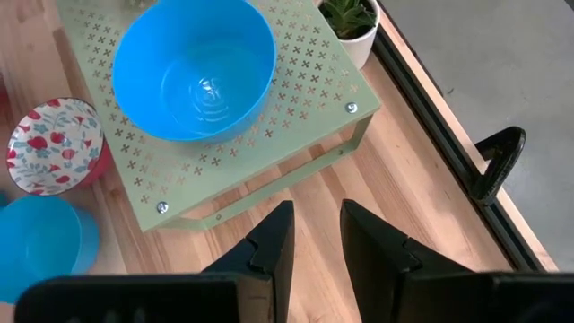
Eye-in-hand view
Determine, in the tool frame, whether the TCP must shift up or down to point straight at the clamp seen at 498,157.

down

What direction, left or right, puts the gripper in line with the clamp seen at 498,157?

right

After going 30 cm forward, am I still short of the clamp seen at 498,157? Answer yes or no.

No.

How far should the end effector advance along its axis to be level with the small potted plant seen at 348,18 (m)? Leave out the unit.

0.265

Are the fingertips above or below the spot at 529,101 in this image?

Below.

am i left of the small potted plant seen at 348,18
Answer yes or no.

Yes.

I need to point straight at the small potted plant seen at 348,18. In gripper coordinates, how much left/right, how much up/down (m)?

right: 0.051, then up: 0.093

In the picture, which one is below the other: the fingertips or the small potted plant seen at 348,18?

The fingertips.

